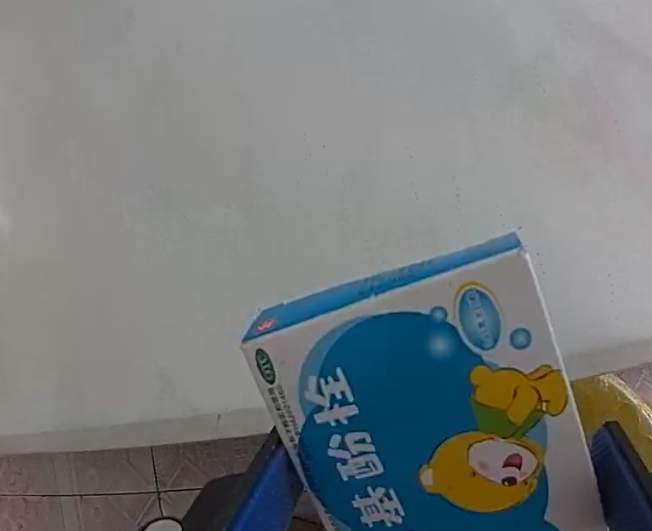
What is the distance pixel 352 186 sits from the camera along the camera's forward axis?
11.49 inches

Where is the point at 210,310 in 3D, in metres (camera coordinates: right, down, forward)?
(-0.064, 0.024, 0.284)

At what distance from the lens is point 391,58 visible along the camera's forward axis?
31.7 centimetres

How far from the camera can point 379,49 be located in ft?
1.05

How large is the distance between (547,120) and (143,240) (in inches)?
9.94

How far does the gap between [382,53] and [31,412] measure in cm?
31.9

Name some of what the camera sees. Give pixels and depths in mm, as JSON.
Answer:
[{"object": "medicine box", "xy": [437, 472], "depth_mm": 95}, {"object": "table", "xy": [369, 63], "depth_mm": 319}]

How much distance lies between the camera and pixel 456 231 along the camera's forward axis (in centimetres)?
27.3

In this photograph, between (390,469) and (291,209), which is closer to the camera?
(390,469)

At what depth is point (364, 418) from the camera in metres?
0.10

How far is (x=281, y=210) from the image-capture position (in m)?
0.29

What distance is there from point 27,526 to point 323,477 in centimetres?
93.4

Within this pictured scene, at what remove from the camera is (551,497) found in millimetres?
89

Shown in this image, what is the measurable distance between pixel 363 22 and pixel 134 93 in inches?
6.64

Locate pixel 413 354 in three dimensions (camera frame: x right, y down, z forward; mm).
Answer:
(16, 16, 95)

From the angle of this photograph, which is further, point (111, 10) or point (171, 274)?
point (111, 10)

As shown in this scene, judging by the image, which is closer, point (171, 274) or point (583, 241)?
point (583, 241)

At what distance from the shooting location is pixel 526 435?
9.0cm
